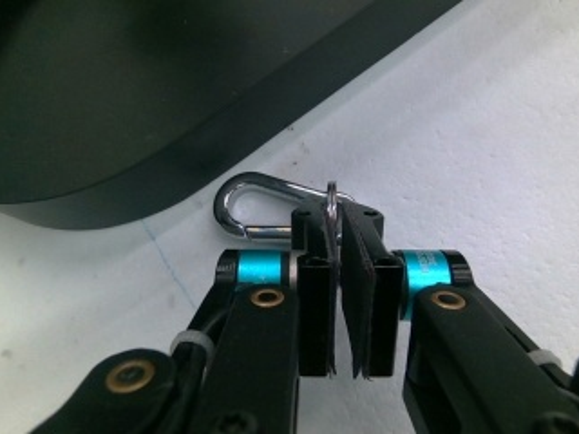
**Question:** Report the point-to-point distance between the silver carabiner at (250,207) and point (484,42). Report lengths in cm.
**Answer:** 10.3 cm

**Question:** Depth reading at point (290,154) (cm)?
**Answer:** 13.8 cm

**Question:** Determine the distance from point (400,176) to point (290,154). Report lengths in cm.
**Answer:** 3.9 cm

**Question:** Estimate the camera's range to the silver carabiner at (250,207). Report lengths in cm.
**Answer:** 13.5 cm

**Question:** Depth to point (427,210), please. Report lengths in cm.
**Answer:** 12.5 cm

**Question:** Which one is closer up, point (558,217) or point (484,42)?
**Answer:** point (558,217)

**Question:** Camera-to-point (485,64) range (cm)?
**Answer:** 13.8 cm

